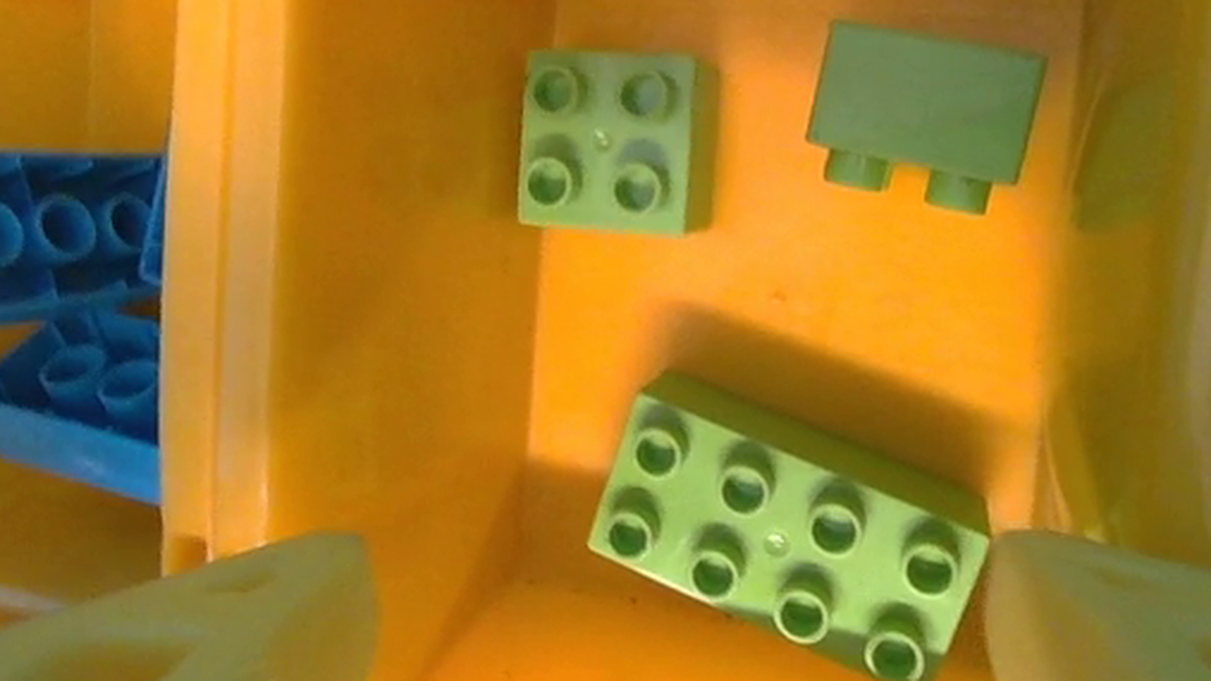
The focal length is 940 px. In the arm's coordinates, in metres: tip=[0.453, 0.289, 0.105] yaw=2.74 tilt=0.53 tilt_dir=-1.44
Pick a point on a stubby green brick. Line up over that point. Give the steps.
Stubby green brick: pixel (904, 99)
Spot straight below the gripper: (797, 423)
Offset right in the picture: about 0.020 m
Offset up in the picture: about 0.053 m
Picture right, in the arm's axes = (cos(yaw), sin(yaw)) = (cos(2.74), sin(2.74)) = (-0.920, 0.391)
Picture up, in the arm's axes = (-sin(yaw), cos(yaw)) = (-0.391, -0.920)
Move = offset right * picture right + offset up * picture up = 0.020 * (-0.920, 0.391) + 0.053 * (-0.391, -0.920) = (-0.039, -0.041) m
Target = tip + move = (0.453, 0.289) + (-0.039, -0.041) = (0.414, 0.248) m
Length of the move = sqrt((-0.039)^2 + (-0.041)^2) = 0.057 m
Already lined up (within 0.02 m)? 0.057 >= 0.02, so no
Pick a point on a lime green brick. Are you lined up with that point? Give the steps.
Lime green brick: pixel (791, 529)
Spot straight below the gripper: (797, 423)
Offset right in the picture: about 0.000 m
Offset up in the picture: about -0.016 m
Picture right, in the arm's axes = (cos(yaw), sin(yaw)) = (cos(2.74), sin(2.74)) = (-0.920, 0.391)
Picture up, in the arm's axes = (-sin(yaw), cos(yaw)) = (-0.391, -0.920)
Move = offset right * picture right + offset up * picture up = 0.000 * (-0.920, 0.391) + (-0.016) * (-0.391, -0.920) = (0.006, 0.015) m
Target = tip + move = (0.453, 0.289) + (0.006, 0.015) = (0.459, 0.304) m
Length of the move = sqrt(0.006^2 + 0.015^2) = 0.016 m
Lined up (within 0.02 m)? 0.016 < 0.02, so yes
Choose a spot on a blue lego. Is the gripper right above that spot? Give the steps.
Blue lego: pixel (10, 237)
Spot straight below the gripper: (797, 423)
Offset right in the picture: about -0.139 m
Offset up in the picture: about 0.033 m
Picture right, in the arm's axes = (cos(yaw), sin(yaw)) = (cos(2.74), sin(2.74)) = (-0.920, 0.391)
Picture up, in the arm's axes = (-sin(yaw), cos(yaw)) = (-0.391, -0.920)
Move = offset right * picture right + offset up * picture up = -0.139 * (-0.920, 0.391) + 0.033 * (-0.391, -0.920) = (0.115, -0.085) m
Target = tip + move = (0.453, 0.289) + (0.115, -0.085) = (0.568, 0.204) m
Length of the move = sqrt(0.115^2 + (-0.085)^2) = 0.143 m
Lined up (within 0.02 m)? 0.143 >= 0.02, so no
